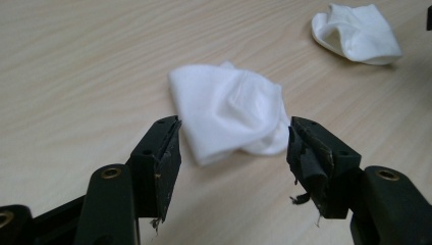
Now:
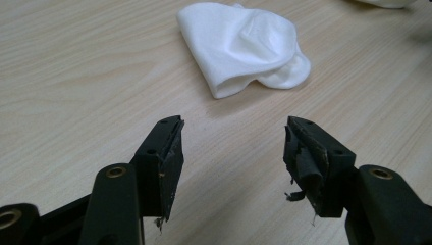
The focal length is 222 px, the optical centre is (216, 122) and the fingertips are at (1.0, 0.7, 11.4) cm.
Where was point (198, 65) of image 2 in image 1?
[184, 131]
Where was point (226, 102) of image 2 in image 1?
[210, 169]
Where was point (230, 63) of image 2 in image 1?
[216, 133]
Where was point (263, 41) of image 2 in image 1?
[249, 108]
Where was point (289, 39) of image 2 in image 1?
[275, 105]
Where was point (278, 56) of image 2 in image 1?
[263, 124]
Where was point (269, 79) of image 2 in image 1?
[253, 145]
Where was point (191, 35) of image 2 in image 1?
[179, 100]
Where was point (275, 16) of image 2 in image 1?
[262, 80]
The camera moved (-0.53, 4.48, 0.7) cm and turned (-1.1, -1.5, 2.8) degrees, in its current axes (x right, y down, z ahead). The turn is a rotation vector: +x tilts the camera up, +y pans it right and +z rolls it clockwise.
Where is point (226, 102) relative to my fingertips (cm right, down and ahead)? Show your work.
Same point in image 1: (210, 169)
Lens distortion: small
With the camera's turn undone = (210, 169) rotated by (1.1, 1.5, -2.8) degrees = (218, 165)
Disparity in y = 165 - 102 = 63 px
Pixels from centre = 165 - 122 = 43 px
Depth = (focal length × move down - pixels from centre × move ahead) / disparity = (222 × 4.48 - 43 × 0.7) / 63 = (994.56 - 30.1) / 63 = 964.46 / 63 = 15.3 cm
Right of the camera = (x - centre x) × depth / focal length = (226 - 216) × 15.3 / 222 = 0.7 cm
Down from the camera = (y - centre y) × depth / focal length = (102 - 122) × 15.3 / 222 = -1.4 cm
From the fingertips = (right, down, depth) - fingertips = (0.7, -1.4, 15.3) - (1.0, 0.7, 11.4) = (-0.3, -2.1, 3.9) cm
Would closing now pinch that exact spot? no
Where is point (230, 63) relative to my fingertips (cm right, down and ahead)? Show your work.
Same point in image 1: (216, 133)
Lens distortion: small
With the camera's turn undone = (216, 133) rotated by (1.1, 1.5, -2.8) degrees = (222, 129)
Disparity in y = 129 - 63 = 66 px
Pixels from centre = 129 - 122 = 7 px
Depth = (focal length × move down - pixels from centre × move ahead) / disparity = (222 × 4.48 - 7 × 0.7) / 66 = (994.56 - 4.9) / 66 = 989.66 / 66 = 15.0 cm
Right of the camera = (x - centre x) × depth / focal length = (230 - 216) × 15.0 / 222 = 0.9 cm
Down from the camera = (y - centre y) × depth / focal length = (63 - 122) × 15.0 / 222 = -4.0 cm
From the fingertips = (right, down, depth) - fingertips = (0.9, -4.0, 15.0) - (1.0, 0.7, 11.4) = (-0.1, -4.7, 3.6) cm
Would closing now pinch that exact spot? no
